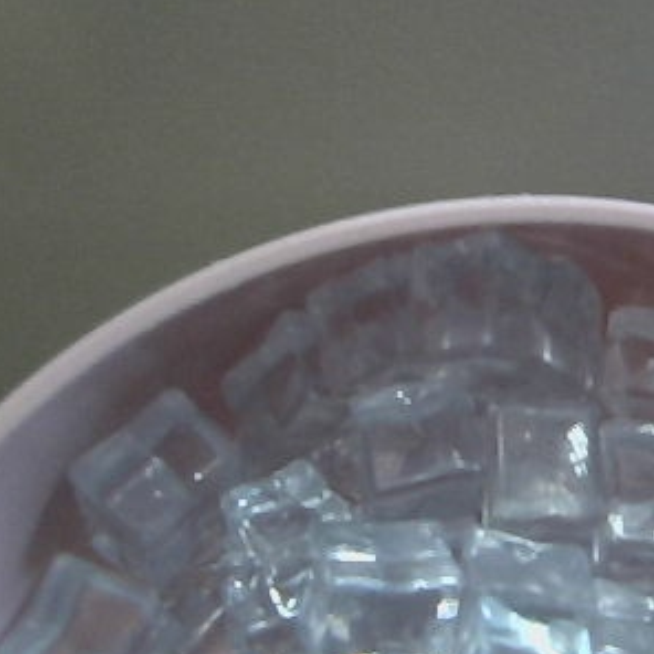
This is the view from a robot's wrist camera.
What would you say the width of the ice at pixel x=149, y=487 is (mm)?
Best guess: 30 millimetres.
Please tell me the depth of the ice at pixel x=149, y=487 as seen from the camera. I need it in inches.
Its depth is about 7.2 inches.
